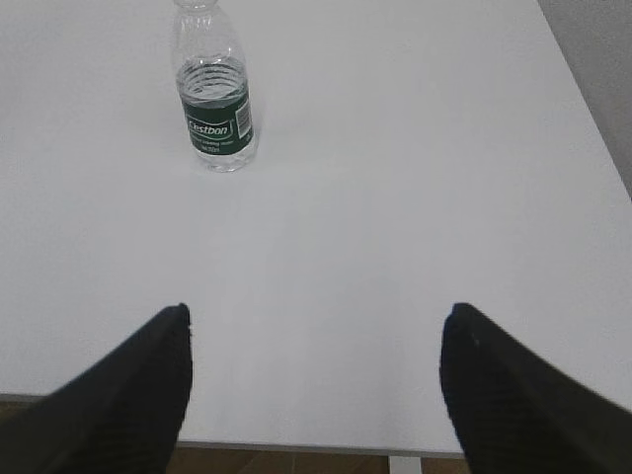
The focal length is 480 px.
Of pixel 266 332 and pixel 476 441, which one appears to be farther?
pixel 266 332

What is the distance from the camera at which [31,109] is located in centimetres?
50.2

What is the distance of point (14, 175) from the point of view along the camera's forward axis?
446mm

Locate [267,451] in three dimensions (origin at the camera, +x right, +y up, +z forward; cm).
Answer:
(-3.4, -15.2, 31.9)

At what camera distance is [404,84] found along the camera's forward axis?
0.55 metres

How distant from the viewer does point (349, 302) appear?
1.225 feet

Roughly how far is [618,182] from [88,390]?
49.7cm

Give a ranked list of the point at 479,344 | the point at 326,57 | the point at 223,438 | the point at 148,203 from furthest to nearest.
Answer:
the point at 326,57
the point at 148,203
the point at 223,438
the point at 479,344

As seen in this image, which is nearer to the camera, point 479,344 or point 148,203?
point 479,344

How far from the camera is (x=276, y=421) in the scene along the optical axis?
0.32 metres

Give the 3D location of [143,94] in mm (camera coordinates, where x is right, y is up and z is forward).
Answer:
(-187, 134, 522)

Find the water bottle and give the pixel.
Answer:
(213, 94)

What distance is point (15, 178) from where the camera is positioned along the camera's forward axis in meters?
0.44

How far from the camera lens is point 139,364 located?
8.6 centimetres

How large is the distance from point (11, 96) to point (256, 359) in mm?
398

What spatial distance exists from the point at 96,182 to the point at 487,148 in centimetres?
37.3

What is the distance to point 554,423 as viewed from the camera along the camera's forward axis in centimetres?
7.1

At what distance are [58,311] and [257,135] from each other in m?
0.24
